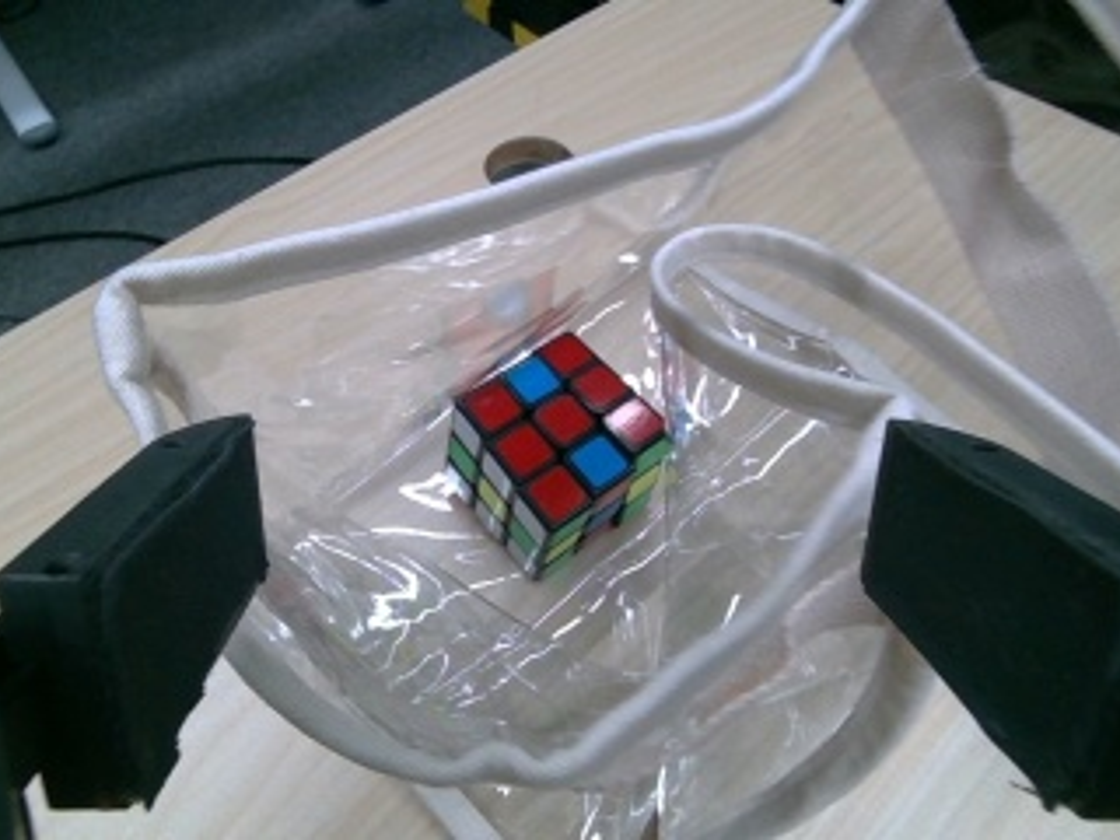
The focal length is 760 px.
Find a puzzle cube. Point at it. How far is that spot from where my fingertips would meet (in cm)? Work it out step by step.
Where the fingertips would meet: pixel (561, 470), depth ≈ 11.4 cm
Puzzle cube: pixel (561, 446), depth ≈ 26.7 cm
Ahead = object depth - fingertip depth = 26.7 - 11.4 = 15.3 cm
Right of the fingertips ≈ 1.3 cm
Down from the fingertips ≈ 0.1 cm
Straight-line distance = sqrt(ahead^2 + right^2 + down^2) = sqrt(15.3^2 + 1.3^2 + 0.1^2) = 15.4 cm
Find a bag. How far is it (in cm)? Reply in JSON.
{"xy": [561, 673], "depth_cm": 26.7}
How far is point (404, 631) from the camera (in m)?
0.276
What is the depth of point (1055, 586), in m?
0.068
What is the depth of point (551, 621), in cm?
27.8
